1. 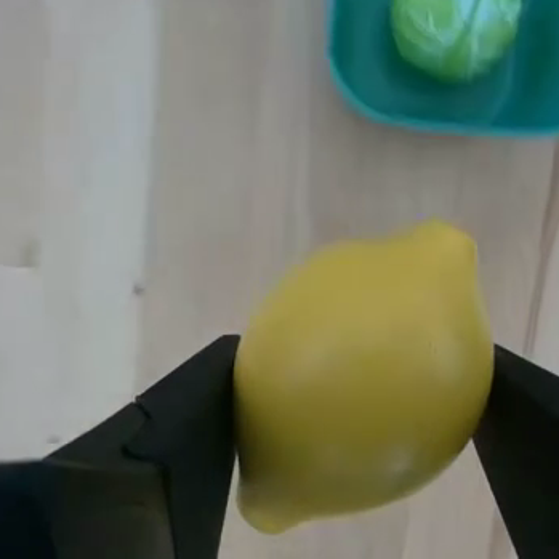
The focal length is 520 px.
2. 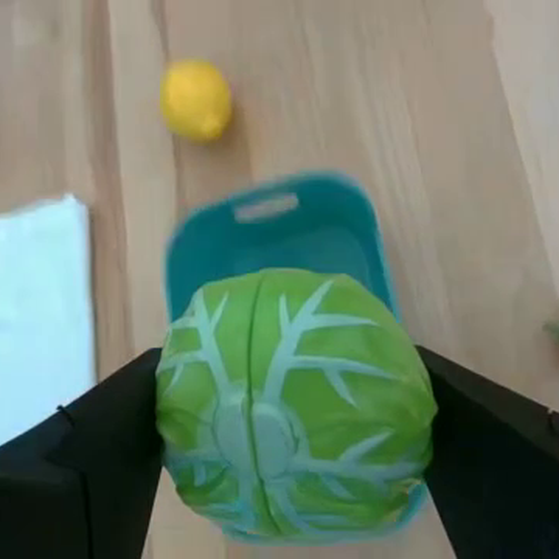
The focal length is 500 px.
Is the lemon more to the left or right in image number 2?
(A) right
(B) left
(B) left
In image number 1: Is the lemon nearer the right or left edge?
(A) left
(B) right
(B) right
